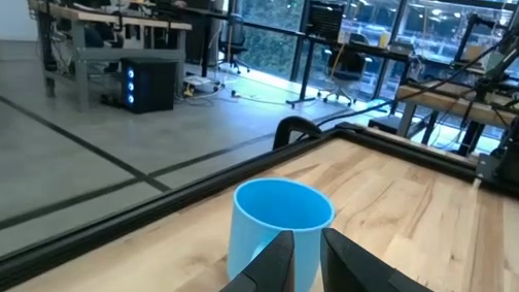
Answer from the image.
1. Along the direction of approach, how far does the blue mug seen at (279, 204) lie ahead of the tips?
20 cm
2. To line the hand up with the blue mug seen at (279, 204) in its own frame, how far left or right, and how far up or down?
left 1 cm, down 7 cm
